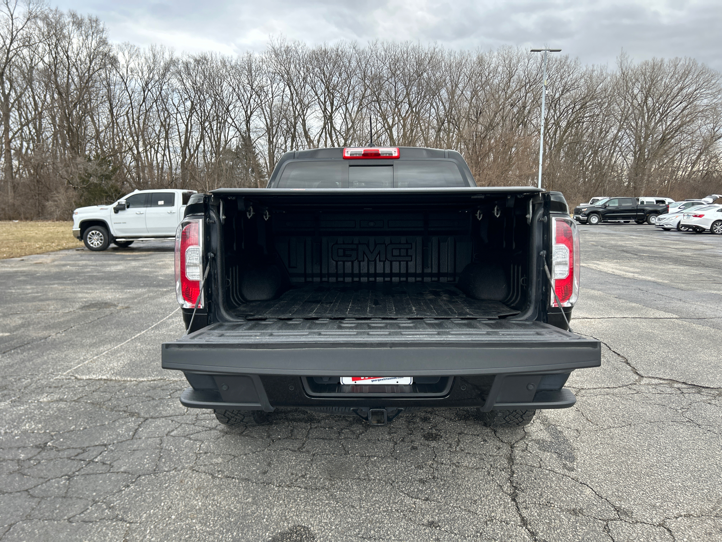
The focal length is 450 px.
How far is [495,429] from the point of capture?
291 cm

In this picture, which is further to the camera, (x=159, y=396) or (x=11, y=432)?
(x=159, y=396)

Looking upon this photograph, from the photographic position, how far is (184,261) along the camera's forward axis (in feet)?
8.07

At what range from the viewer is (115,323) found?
568 centimetres

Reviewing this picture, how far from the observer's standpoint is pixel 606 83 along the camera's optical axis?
43.0 meters

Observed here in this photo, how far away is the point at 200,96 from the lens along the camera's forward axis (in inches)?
1543

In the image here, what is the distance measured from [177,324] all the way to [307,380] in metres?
4.02

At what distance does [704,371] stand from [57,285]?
9.71m

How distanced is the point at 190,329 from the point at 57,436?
4.08 ft

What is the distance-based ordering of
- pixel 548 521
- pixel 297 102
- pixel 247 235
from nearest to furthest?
pixel 548 521 < pixel 247 235 < pixel 297 102

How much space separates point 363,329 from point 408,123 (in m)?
35.4

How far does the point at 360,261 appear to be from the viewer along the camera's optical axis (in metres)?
3.85

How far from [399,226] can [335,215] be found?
1.77 ft

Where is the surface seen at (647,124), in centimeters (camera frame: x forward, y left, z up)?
(4366, -2771, 1417)

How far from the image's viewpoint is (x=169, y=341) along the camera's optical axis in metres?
2.01

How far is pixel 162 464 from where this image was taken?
251 centimetres

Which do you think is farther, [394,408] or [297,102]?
[297,102]

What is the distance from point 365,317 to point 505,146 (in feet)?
85.4

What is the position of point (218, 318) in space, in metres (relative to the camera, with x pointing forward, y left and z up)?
(2.54, 0.80, -0.27)

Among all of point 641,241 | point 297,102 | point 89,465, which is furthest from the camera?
point 297,102

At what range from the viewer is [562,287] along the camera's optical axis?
96.9 inches

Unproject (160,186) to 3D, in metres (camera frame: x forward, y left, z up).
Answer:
(37.97, 16.88, 7.12)
